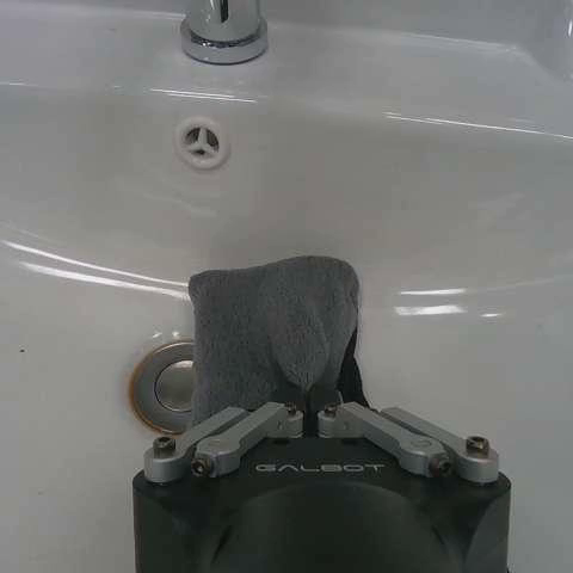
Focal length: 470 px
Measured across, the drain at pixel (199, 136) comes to 2.8 centimeters.
